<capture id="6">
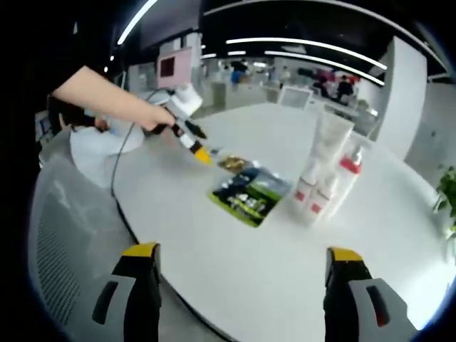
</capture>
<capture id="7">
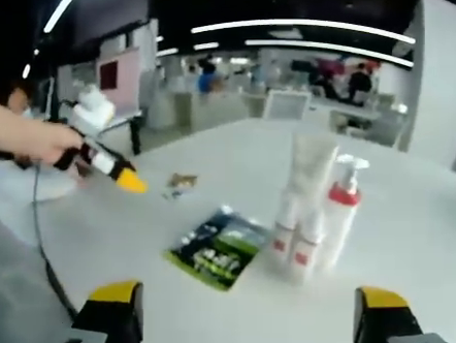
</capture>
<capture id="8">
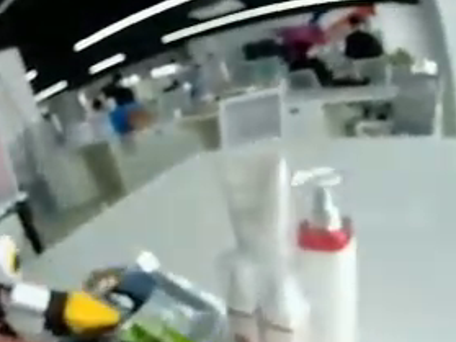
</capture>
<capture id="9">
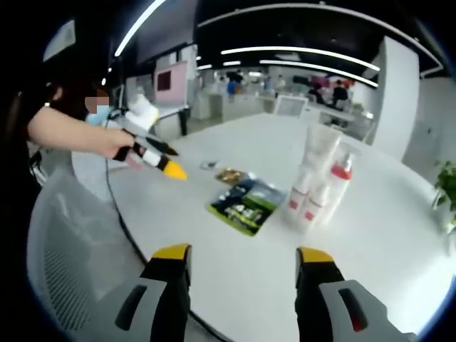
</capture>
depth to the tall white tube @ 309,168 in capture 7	24.4 cm
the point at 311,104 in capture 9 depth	220.8 cm
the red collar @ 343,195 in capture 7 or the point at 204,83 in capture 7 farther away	the point at 204,83 in capture 7
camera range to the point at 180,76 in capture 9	57.5 cm
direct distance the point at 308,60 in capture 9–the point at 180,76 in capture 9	410.4 cm
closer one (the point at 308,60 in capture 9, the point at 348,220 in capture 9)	the point at 348,220 in capture 9
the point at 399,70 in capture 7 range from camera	309.8 cm
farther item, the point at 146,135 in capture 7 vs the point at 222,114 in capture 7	the point at 146,135 in capture 7
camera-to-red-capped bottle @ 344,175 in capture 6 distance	19.1 cm
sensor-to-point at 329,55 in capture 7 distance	341.3 cm
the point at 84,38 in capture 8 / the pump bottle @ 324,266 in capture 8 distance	511.4 cm
